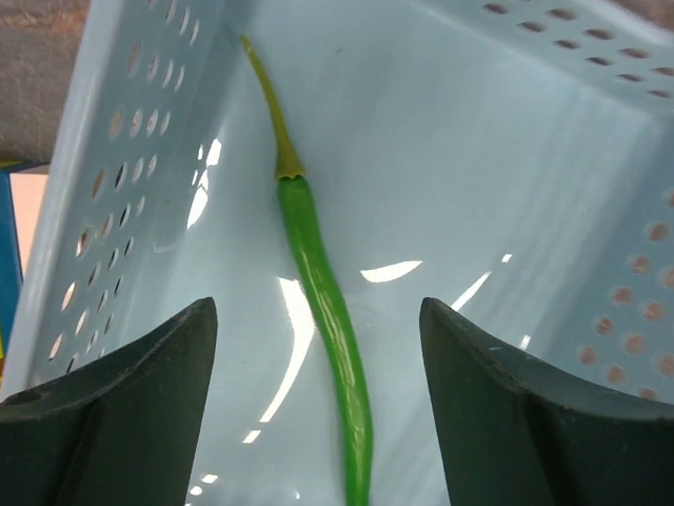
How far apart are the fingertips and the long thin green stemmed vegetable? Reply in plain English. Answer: From the end effector fingertips to the long thin green stemmed vegetable it is 0.050 m.
